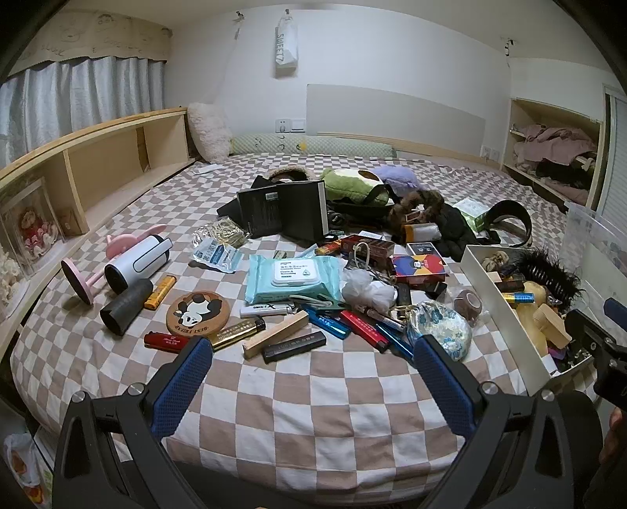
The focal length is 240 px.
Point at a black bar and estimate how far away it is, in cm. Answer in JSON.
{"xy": [294, 347], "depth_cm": 27.3}
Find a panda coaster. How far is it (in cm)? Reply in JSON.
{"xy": [198, 313], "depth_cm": 30.7}
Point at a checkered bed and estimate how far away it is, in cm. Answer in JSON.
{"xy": [314, 396], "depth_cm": 22.7}
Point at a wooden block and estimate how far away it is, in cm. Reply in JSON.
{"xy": [275, 334], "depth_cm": 28.2}
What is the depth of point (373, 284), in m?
0.322
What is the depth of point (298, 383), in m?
0.239
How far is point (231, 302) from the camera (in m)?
0.345
